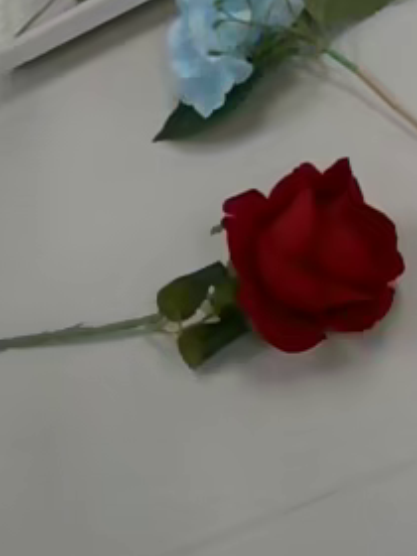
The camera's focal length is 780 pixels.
Of pixel 412,451 and pixel 2,505, the more distant from the viewpoint is pixel 2,505.
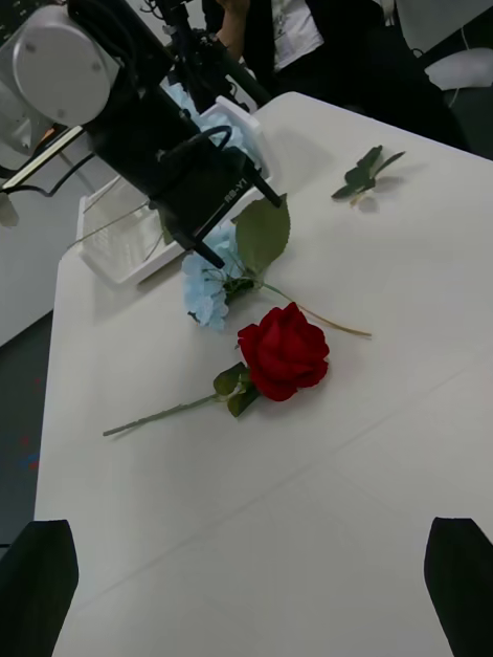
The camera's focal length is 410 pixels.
Of pixel 372,366 and pixel 66,218, the more distant from the viewpoint is pixel 66,218.
